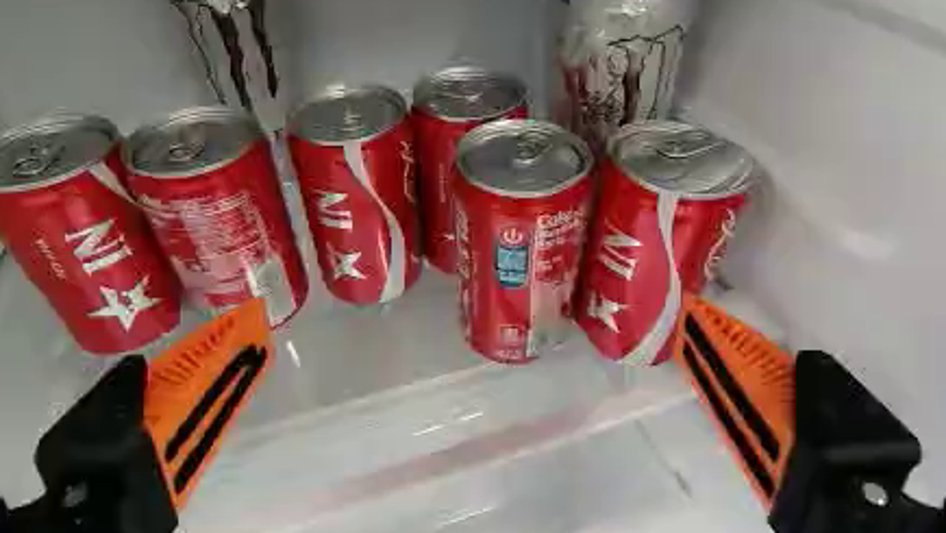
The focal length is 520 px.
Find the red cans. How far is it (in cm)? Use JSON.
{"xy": [355, 196], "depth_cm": 23.2}
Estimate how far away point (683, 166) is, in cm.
19.9
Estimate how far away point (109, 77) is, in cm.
33.0
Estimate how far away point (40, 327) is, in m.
0.30
